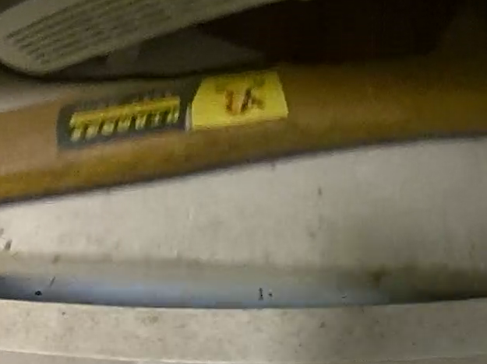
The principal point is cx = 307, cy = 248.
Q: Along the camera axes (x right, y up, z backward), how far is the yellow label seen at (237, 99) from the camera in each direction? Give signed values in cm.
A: (-2.1, 3.8, -15.3)
